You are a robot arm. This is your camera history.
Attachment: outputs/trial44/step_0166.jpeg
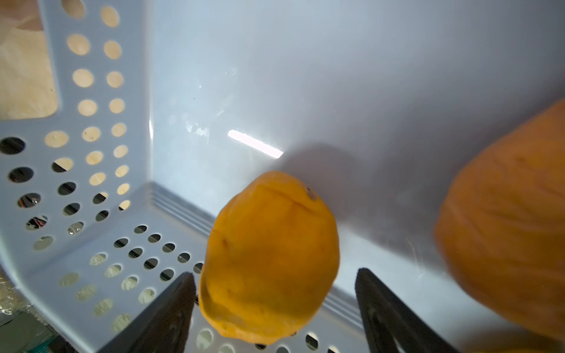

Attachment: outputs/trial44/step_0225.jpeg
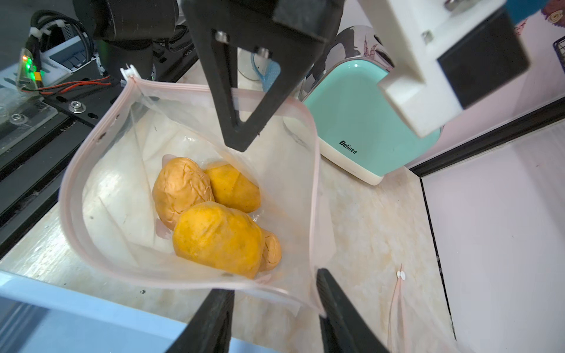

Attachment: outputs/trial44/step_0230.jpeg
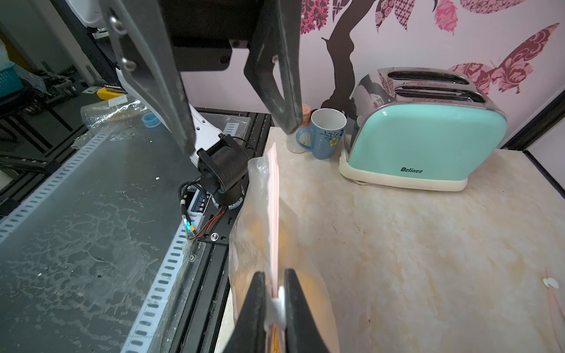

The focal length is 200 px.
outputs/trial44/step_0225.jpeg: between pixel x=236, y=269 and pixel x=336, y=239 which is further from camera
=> Pixel x=336, y=239
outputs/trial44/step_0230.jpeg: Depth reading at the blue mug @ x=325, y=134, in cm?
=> ~45.3 centimetres
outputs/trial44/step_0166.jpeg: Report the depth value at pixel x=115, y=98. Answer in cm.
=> ~11.8 centimetres
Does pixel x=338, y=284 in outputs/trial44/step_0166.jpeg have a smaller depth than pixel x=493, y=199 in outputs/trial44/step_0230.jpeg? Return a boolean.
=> True
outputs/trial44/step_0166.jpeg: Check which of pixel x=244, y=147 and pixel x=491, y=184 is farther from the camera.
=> Pixel x=244, y=147
